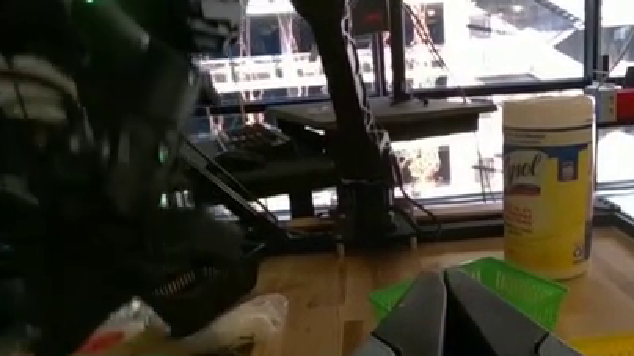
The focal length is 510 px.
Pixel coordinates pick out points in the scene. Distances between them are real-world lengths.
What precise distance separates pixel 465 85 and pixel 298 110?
2441 millimetres

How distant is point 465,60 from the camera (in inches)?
137.64

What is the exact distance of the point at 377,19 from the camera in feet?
3.934

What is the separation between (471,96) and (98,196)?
11.482 ft

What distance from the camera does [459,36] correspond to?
3.483m

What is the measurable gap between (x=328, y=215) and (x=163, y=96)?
592 mm

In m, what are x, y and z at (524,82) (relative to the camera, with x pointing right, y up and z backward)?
(1.477, 0.684, -3.457)

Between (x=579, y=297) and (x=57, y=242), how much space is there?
1.607 feet

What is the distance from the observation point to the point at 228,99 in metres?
3.633

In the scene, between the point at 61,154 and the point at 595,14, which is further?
the point at 595,14

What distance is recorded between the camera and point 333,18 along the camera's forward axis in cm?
60.4

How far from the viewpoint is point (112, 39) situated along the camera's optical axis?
1.051 feet

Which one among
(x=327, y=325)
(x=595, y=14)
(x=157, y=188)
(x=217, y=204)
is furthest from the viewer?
(x=595, y=14)

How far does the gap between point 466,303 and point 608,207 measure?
2.553ft

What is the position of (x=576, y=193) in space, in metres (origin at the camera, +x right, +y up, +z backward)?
(0.298, -0.017, -0.544)

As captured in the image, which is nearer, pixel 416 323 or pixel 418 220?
pixel 416 323

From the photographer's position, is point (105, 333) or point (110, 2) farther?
point (105, 333)

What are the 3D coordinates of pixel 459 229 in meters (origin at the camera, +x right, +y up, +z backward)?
(0.218, -0.079, -0.754)

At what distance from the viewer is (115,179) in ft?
1.030

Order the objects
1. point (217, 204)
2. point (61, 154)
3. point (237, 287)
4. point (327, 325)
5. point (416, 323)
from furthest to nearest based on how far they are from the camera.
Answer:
point (217, 204) → point (237, 287) → point (327, 325) → point (61, 154) → point (416, 323)

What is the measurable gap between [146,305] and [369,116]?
0.356 m

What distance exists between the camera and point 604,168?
10.692 ft

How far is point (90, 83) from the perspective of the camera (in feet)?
1.068
